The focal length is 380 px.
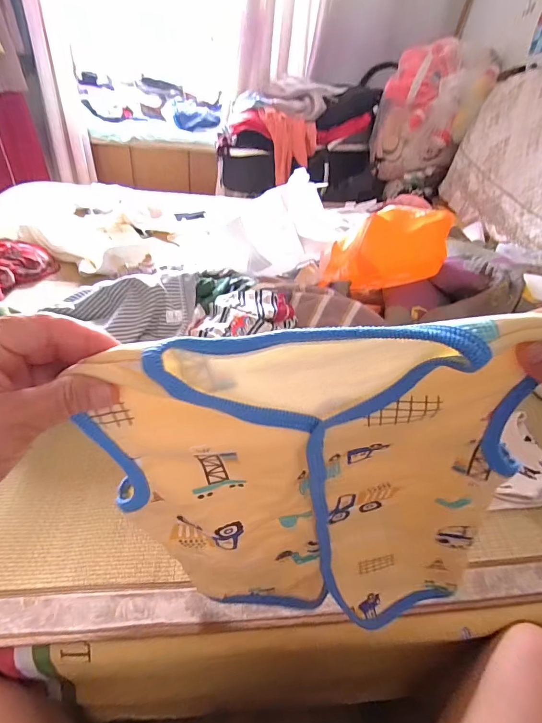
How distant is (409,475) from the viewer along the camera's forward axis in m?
0.342

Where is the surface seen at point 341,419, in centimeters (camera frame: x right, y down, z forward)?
(4.7, 3.9, 25.2)

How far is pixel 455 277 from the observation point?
1031mm

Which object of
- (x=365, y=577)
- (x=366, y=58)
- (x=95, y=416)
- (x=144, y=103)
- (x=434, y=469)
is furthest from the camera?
(x=144, y=103)

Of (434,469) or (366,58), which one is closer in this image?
(434,469)

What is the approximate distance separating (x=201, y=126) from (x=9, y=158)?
1.020 m

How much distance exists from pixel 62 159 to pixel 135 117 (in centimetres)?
49.9

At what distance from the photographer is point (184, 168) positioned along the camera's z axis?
231.9 cm

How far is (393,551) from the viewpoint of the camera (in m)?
0.425

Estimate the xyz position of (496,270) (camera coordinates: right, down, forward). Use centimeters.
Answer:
(56.4, -22.8, 94.8)

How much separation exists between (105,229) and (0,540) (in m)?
1.063

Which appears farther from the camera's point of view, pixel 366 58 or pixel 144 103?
pixel 144 103

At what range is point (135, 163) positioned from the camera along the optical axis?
7.463 ft

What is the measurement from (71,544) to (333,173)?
2.043 meters

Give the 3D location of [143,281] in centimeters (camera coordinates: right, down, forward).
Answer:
(-25.1, -15.7, 74.4)

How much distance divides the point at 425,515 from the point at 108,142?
8.207 feet

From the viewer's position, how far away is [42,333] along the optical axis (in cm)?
20.0

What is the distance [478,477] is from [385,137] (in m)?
1.934

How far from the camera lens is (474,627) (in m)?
0.515

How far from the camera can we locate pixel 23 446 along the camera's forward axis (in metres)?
0.189

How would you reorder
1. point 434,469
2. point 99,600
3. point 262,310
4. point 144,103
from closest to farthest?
point 434,469 < point 99,600 < point 262,310 < point 144,103

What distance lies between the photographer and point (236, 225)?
0.976 m

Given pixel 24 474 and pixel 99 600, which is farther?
pixel 24 474
